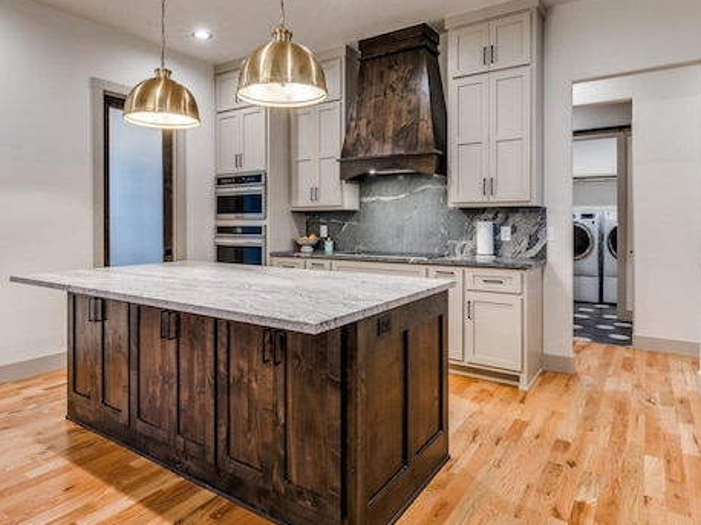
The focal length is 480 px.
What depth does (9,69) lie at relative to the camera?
10.9ft

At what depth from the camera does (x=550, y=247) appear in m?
3.95

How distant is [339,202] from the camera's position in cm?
466

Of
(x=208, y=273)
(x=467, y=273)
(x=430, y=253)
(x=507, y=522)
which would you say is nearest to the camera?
(x=507, y=522)

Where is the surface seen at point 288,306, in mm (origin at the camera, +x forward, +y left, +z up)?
(1714, 225, -155)

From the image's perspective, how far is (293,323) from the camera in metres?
1.49

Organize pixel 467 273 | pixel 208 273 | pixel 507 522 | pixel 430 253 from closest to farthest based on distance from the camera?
pixel 507 522 → pixel 208 273 → pixel 467 273 → pixel 430 253

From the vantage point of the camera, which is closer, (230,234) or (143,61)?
(143,61)

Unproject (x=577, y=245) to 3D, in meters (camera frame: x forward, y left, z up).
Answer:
(6.94, -3.15, 0.26)

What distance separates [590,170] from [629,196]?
1732 mm

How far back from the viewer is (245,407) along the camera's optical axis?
6.62ft

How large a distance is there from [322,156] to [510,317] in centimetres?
232

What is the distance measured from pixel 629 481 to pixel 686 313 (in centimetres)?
282

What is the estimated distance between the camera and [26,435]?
8.77 ft

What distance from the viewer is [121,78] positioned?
4095mm

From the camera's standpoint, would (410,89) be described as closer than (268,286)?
No

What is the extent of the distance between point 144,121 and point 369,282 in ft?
5.58

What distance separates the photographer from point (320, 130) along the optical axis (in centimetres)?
468

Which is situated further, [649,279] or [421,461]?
[649,279]

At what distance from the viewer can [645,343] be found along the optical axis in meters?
4.72

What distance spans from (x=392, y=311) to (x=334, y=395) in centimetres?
40

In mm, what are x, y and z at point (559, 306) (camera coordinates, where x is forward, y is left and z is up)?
(3936, -1630, -335)

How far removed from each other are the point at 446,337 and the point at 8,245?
322 centimetres
